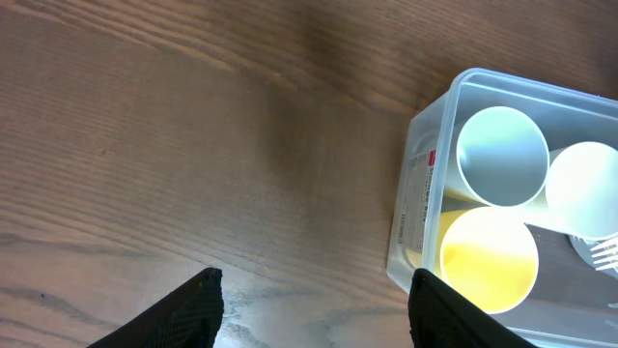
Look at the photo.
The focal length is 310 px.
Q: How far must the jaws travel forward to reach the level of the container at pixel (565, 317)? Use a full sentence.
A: The approach depth from the fingertips to the container at pixel (565, 317) is about 15.4 cm.
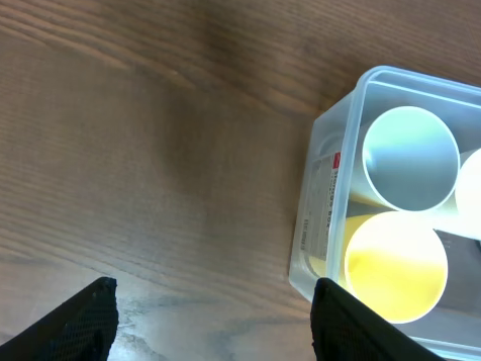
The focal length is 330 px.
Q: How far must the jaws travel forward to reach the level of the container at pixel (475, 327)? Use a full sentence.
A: The approach depth from the fingertips to the container at pixel (475, 327) is about 15.5 cm.
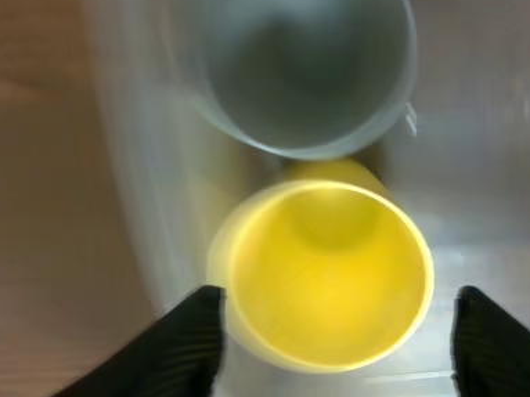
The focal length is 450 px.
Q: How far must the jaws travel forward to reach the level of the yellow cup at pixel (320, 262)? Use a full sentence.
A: The approach depth from the fingertips to the yellow cup at pixel (320, 262) is about 12.3 cm.
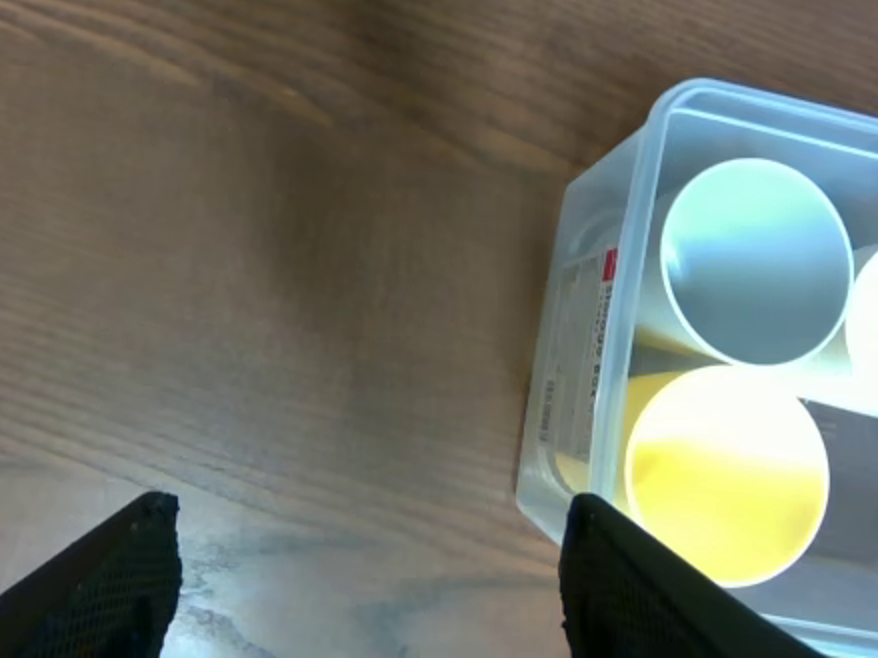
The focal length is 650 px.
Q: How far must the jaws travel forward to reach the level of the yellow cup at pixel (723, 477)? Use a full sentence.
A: The approach depth from the fingertips to the yellow cup at pixel (723, 477) is about 11.9 cm.
